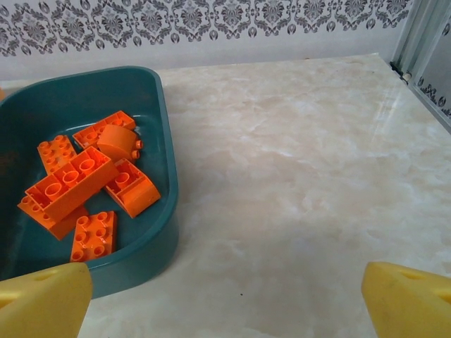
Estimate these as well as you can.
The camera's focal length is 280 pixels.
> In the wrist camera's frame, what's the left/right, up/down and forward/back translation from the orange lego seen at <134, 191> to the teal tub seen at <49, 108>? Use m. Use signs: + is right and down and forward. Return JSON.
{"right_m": -0.121, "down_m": -0.090, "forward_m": 0.072}
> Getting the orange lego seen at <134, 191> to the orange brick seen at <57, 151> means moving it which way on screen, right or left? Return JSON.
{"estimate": "left"}
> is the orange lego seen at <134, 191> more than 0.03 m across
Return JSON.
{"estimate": true}
